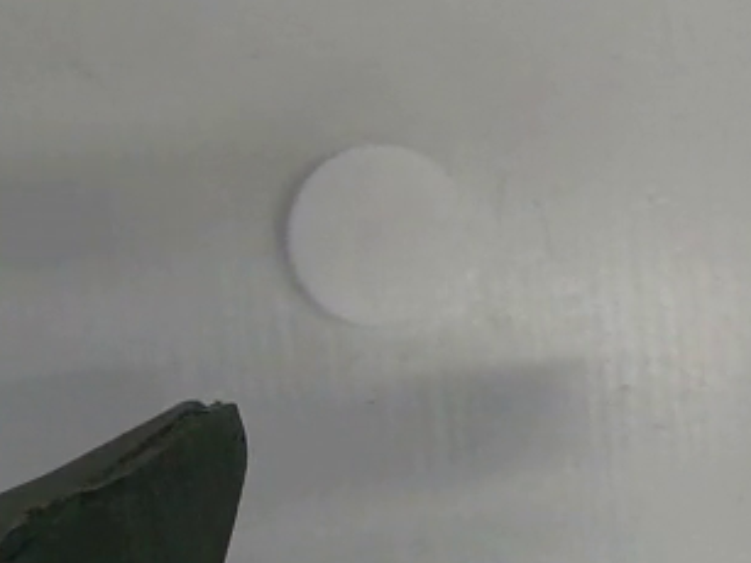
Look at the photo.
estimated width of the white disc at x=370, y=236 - 3.8 cm.
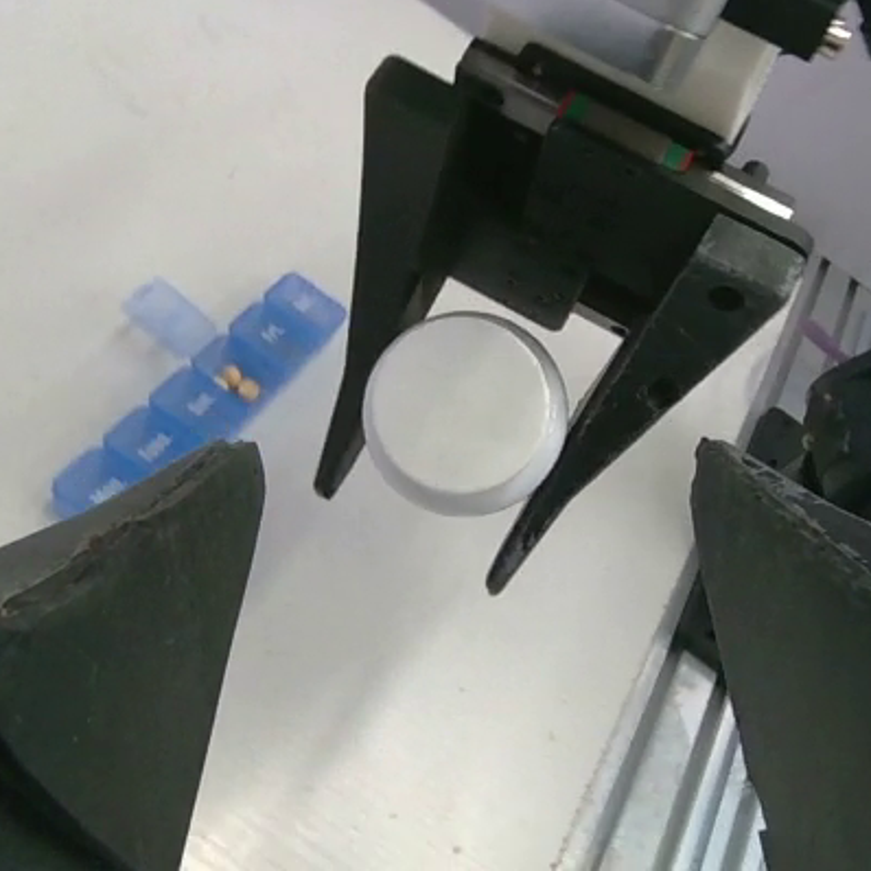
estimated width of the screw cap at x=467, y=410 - 4.6 cm.
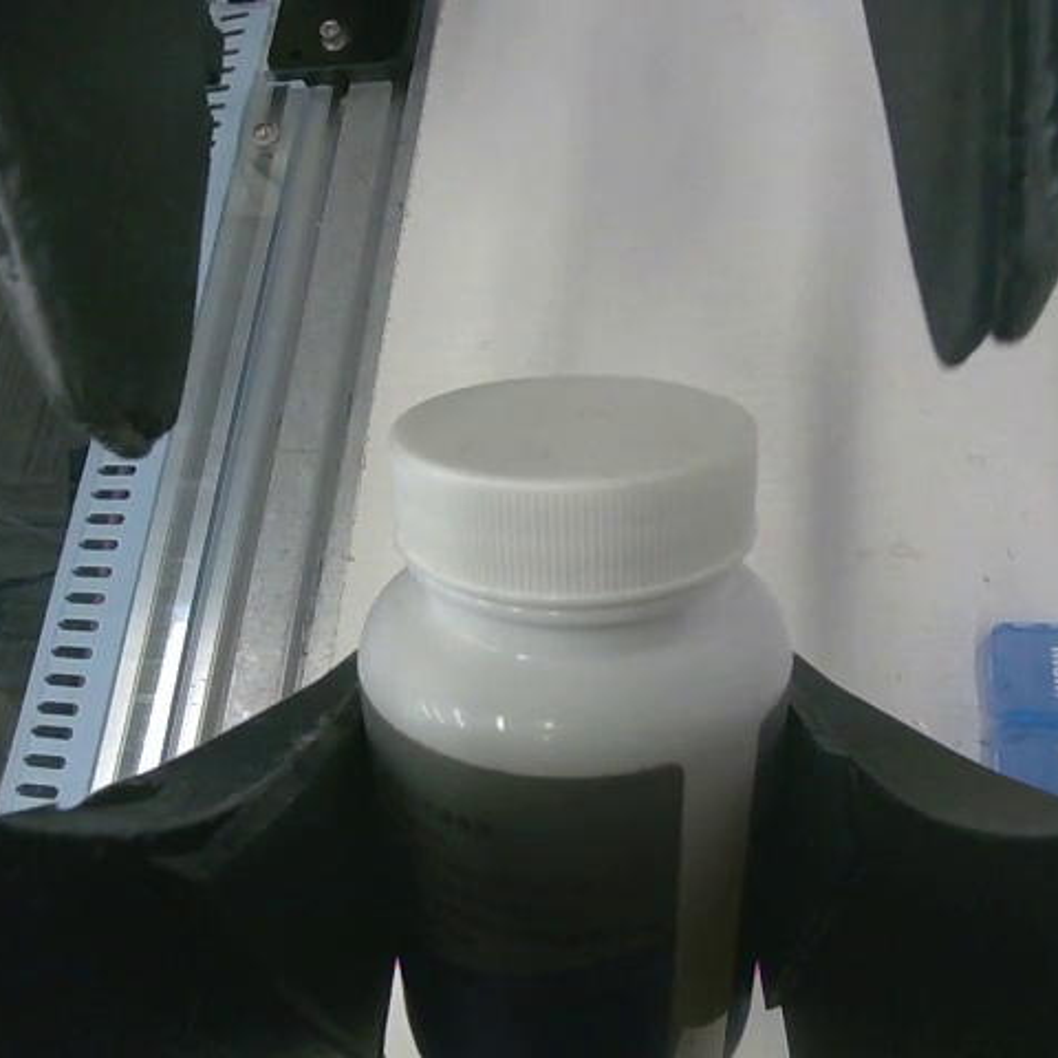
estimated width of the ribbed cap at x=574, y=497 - 3.7 cm.
